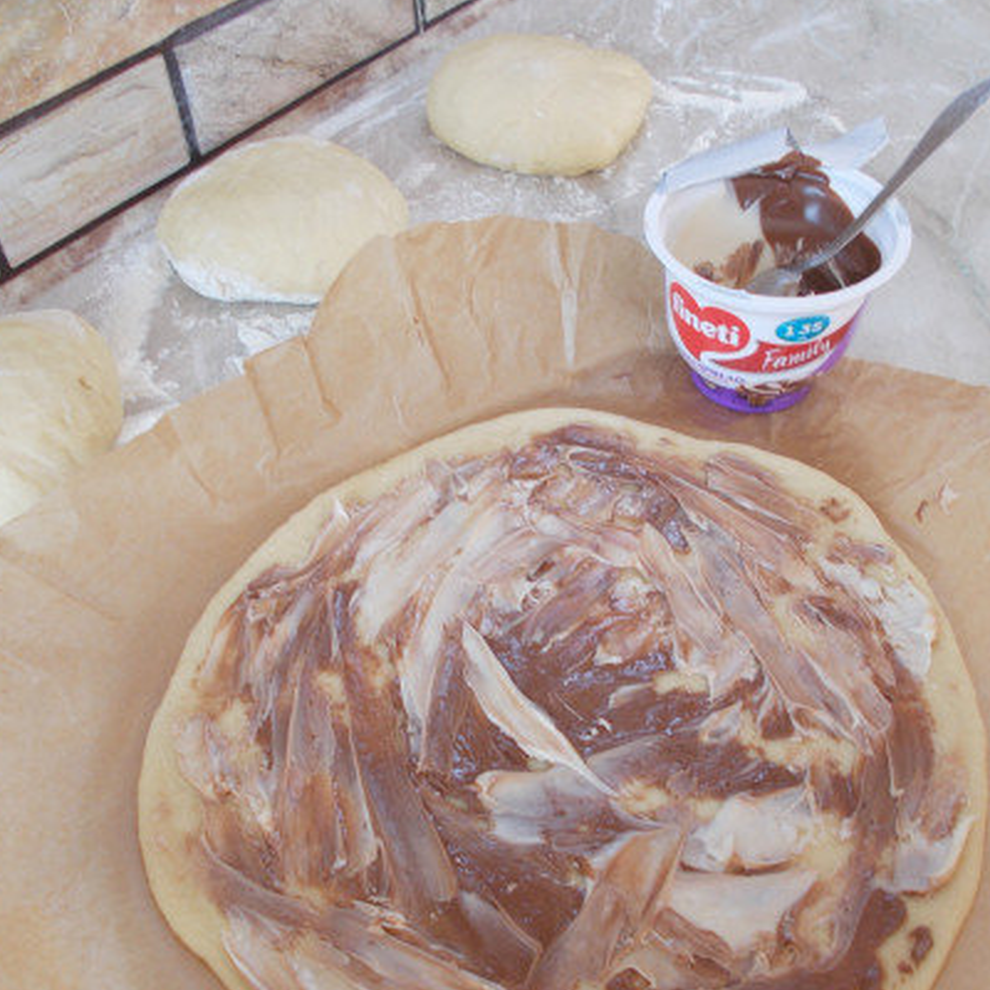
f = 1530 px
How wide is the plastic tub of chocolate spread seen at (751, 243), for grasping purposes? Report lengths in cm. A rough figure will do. 10 cm
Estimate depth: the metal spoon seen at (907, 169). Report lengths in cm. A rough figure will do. 53 cm
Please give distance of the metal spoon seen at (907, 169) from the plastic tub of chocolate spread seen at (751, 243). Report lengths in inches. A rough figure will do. 3 in
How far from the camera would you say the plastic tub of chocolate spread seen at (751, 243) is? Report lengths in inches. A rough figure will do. 23 in
